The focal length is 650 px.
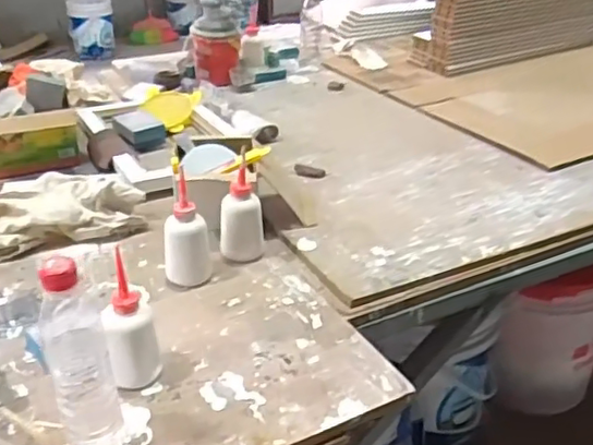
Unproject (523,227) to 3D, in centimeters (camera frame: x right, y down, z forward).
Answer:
(35.9, 0.9, 105.0)

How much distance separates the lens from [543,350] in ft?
4.735

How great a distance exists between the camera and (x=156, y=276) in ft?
3.011

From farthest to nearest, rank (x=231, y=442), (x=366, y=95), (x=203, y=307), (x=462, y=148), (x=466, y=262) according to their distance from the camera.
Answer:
(x=366, y=95)
(x=462, y=148)
(x=466, y=262)
(x=203, y=307)
(x=231, y=442)

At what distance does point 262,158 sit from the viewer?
1.040 m

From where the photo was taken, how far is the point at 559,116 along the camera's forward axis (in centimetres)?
153.9

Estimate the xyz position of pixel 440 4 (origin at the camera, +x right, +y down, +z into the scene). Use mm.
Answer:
(348, -523, 1637)

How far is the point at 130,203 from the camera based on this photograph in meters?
1.028

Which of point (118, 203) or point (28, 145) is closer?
point (118, 203)

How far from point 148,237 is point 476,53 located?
1.059 metres

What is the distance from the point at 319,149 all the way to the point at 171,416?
2.381ft

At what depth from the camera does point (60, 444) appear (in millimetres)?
642

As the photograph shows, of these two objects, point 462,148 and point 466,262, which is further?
point 462,148

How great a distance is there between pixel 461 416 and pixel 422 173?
21.06 inches

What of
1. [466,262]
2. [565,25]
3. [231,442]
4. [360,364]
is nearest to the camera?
[231,442]

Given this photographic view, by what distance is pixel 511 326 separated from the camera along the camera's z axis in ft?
4.588

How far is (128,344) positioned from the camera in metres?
0.695

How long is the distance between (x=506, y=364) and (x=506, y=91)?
2.188 ft

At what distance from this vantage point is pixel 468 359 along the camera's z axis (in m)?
1.281

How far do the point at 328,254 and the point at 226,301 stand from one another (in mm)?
187

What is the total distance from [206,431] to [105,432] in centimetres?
10.6

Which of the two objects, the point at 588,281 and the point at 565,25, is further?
the point at 565,25

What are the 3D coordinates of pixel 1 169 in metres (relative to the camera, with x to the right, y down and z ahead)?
(-0.529, -0.095, 1.159)
